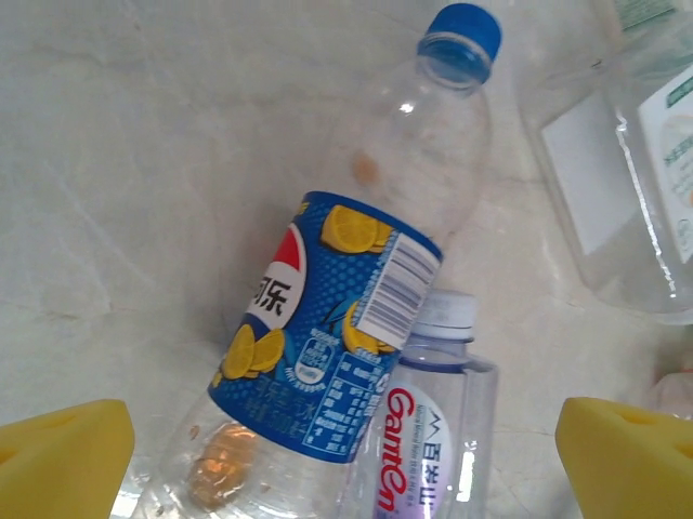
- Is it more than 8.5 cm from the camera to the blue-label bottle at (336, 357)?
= yes
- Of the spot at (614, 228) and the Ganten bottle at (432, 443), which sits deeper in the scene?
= spot at (614, 228)
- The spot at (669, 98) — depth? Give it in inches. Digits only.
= 7.9
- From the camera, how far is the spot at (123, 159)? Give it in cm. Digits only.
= 15.2
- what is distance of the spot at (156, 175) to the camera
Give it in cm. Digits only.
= 15.7
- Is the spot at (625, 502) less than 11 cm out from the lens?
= yes
